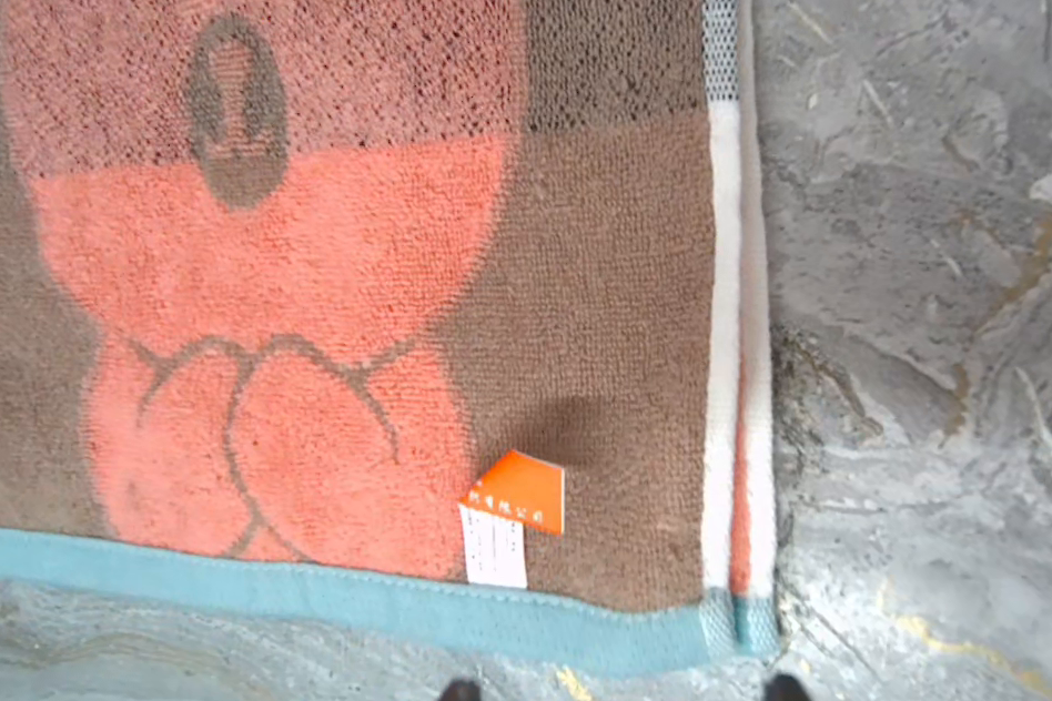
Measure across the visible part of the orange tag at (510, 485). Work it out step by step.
Physical size: about 2.0 cm
Opposite edges: (480, 477), (563, 501)
Size in the image = sqrt((563 - 480)^2 + (501 - 477)^2) = 86 px
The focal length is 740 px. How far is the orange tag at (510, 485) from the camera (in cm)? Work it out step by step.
Distance = focal length * physical size / size in the image = 740 * 2.0 / 86 = 17.2 cm
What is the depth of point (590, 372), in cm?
17.2
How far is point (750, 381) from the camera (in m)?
0.16
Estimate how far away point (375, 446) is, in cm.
18.8
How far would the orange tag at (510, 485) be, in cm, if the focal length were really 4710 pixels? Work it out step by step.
Distance = focal length * physical size / size in the image = 4710 * 2.0 / 86 = 109.5 cm
